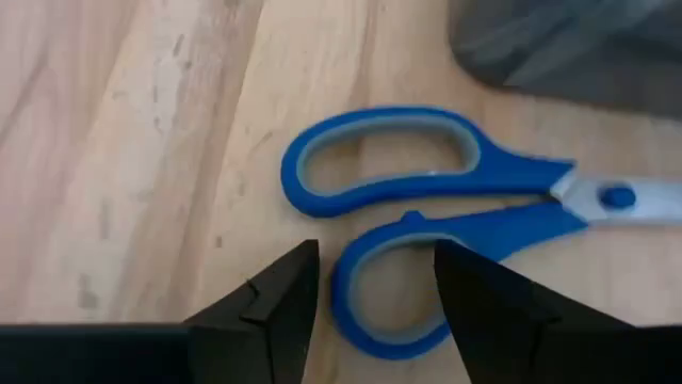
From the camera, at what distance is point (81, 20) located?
0.410ft

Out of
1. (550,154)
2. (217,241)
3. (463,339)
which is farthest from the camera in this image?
(550,154)

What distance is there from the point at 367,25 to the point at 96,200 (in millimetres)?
116

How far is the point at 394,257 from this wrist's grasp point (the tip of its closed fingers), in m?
0.007

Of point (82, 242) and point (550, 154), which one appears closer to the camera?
point (82, 242)

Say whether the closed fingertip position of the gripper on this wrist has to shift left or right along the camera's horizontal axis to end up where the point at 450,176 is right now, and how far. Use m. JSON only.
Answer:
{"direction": "right", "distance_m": 0.025}

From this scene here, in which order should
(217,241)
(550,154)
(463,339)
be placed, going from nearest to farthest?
(463,339)
(217,241)
(550,154)

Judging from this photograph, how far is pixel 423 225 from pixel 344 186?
1.13 inches

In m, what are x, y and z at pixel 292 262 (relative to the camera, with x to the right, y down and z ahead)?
(-0.012, 0.017, 0.085)

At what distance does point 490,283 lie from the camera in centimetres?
7.3

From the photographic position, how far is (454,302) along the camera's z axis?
0.296ft

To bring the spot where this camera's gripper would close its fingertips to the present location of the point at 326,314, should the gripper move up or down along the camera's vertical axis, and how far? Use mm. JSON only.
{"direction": "down", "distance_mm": 18}

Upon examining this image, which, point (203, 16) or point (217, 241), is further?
point (203, 16)

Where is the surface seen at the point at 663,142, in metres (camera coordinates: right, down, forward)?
(0.128, -0.020, 0.136)

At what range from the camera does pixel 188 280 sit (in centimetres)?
10.3

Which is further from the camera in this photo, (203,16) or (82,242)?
(203,16)

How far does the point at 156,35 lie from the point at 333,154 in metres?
0.080

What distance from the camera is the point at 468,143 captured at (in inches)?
4.70

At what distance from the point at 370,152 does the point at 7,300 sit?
0.116 metres

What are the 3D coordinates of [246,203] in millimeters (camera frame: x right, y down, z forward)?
(-31, 3, 112)

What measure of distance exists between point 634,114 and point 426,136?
8.8cm

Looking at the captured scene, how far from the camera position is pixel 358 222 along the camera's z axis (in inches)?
4.48

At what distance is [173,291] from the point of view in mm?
102

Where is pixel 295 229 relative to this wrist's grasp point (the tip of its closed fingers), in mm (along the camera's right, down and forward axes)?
(-26, -7, 2)

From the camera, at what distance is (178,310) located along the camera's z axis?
10.0cm

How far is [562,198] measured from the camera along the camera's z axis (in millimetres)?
115
